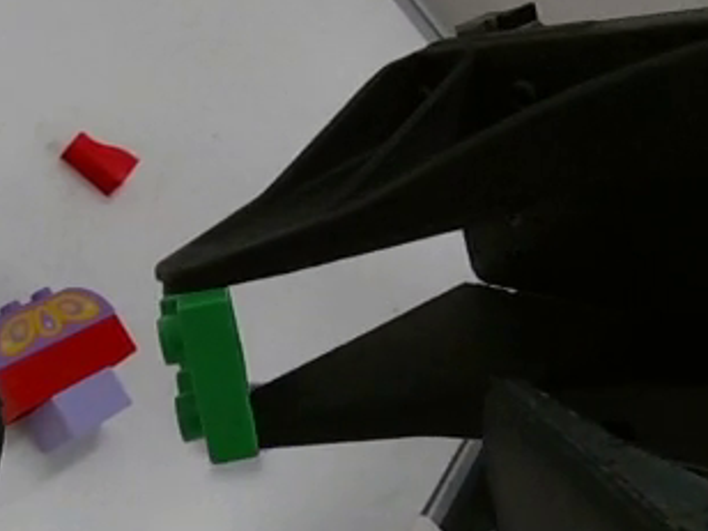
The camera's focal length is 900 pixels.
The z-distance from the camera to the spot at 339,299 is 0.526 metres.
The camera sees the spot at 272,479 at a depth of 0.445 metres.
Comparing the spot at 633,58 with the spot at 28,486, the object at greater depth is the spot at 28,486.
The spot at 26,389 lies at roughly 0.347 metres from the camera.
